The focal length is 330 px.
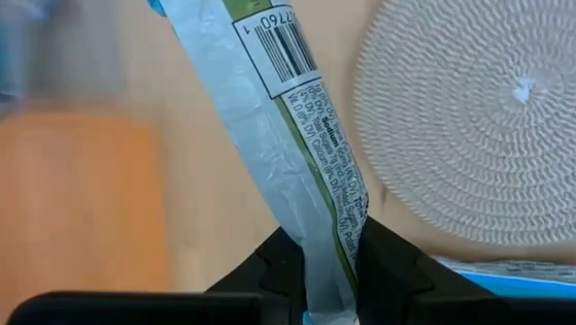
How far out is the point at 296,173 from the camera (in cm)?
8.3

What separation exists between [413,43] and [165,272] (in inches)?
10.34

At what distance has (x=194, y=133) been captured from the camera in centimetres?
26.5

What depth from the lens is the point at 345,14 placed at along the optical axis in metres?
0.23

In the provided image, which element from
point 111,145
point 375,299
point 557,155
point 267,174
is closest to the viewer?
point 375,299

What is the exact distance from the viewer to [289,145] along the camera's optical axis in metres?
0.08

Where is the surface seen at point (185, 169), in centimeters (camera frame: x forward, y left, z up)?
(26.9, 8.3, -0.6)

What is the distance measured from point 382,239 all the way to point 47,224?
31.7cm

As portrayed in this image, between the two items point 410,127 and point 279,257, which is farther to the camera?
point 410,127

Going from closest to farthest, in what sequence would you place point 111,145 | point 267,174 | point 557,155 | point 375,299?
point 375,299
point 267,174
point 557,155
point 111,145

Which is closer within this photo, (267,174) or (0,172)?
(267,174)

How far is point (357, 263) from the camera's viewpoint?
74 millimetres

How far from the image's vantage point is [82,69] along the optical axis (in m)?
0.27

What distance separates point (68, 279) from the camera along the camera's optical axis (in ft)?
0.96

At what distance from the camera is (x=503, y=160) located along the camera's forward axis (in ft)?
0.74

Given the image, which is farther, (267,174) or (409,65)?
(409,65)

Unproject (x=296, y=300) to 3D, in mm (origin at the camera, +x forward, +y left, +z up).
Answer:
(75, -2, -31)

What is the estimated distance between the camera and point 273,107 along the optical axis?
3.25 inches

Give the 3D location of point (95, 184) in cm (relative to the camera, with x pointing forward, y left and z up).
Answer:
(27.7, 16.3, -1.8)

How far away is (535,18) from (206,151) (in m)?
0.24

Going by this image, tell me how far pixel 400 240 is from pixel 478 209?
18.7 cm

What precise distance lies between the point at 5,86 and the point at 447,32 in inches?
12.98
